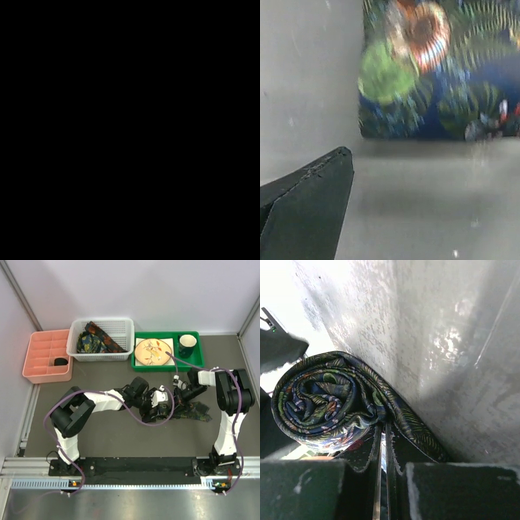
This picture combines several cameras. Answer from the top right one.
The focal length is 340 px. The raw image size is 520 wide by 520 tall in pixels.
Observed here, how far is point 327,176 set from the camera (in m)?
0.125

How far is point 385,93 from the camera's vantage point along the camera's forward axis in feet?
0.352

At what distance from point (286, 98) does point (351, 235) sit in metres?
0.069

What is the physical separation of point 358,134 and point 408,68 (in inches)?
2.44

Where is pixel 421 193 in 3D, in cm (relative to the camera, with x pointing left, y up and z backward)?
(-1.5, -2.9, -15.9)

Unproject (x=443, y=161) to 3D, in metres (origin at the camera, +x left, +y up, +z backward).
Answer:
(-0.025, -0.014, -0.156)

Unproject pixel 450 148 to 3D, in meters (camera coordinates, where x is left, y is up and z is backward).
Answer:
(-0.028, -0.008, -0.156)

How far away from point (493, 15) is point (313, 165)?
80mm

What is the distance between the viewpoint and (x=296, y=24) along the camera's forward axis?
159 millimetres

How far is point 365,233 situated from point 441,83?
89 mm

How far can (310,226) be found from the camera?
0.366ft

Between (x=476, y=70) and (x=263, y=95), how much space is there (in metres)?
0.102

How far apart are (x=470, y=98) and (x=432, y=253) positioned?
87 millimetres

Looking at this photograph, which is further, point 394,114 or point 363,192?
point 363,192

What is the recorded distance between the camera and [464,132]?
0.371ft

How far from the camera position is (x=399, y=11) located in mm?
108

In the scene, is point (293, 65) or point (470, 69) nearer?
point (470, 69)

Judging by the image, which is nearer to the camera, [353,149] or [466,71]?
[466,71]

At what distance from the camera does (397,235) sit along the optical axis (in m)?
0.161

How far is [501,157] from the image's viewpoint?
0.153m

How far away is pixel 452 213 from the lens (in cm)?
15.8
